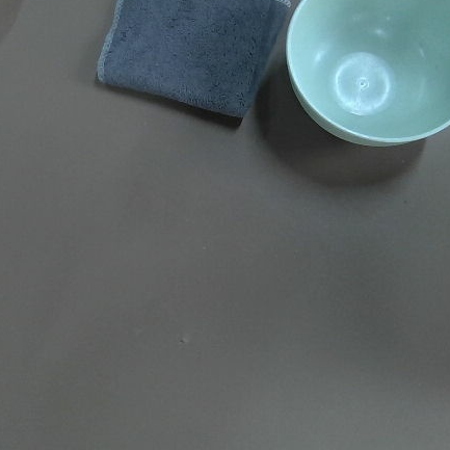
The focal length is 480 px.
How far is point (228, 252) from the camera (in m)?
0.355
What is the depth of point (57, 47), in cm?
39.3
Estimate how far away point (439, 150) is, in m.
0.369
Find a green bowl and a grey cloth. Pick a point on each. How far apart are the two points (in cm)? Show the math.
Green bowl: pixel (385, 45), depth: about 37.0 cm
Grey cloth: pixel (191, 38), depth: about 38.2 cm
Offset across the image: about 15.0 cm
Depth offset = 38.2 - 37.0 = 1.2 cm
Distance = sqrt(offset across the image^2 + depth offset^2) = sqrt(15.0^2 + 1.2^2) = 15.0 cm
